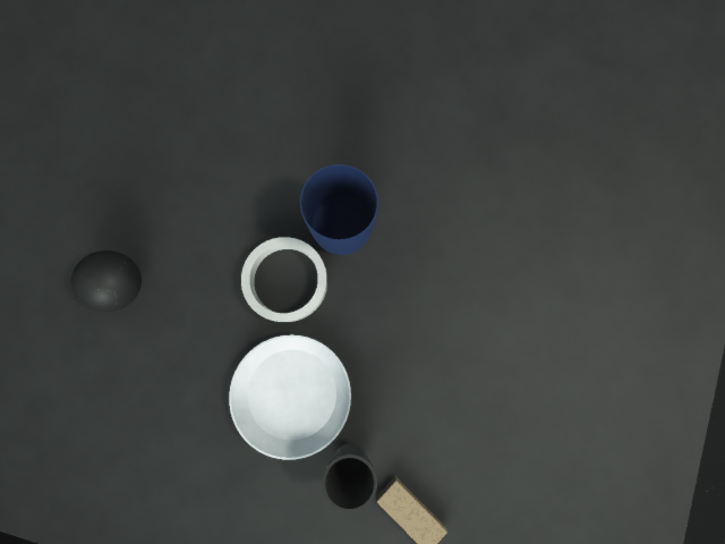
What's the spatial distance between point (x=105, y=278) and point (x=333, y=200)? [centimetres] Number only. 25.6
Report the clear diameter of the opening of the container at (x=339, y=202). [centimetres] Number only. 7.3
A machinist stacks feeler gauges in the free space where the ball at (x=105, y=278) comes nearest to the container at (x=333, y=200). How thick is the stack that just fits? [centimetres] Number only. 19.2
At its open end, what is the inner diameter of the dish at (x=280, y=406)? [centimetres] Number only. 12.8
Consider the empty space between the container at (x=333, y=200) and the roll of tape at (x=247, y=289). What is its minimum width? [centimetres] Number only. 0.8
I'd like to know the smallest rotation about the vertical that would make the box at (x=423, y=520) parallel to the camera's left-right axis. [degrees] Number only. 44
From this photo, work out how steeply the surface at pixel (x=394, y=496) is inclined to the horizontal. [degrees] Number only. 0
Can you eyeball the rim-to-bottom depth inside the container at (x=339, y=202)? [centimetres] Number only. 9.5
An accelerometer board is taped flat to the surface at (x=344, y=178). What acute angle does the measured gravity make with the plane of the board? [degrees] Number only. 1
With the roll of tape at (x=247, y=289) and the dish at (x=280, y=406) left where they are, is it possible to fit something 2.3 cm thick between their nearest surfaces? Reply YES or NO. NO
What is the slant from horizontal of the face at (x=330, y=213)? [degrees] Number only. 0
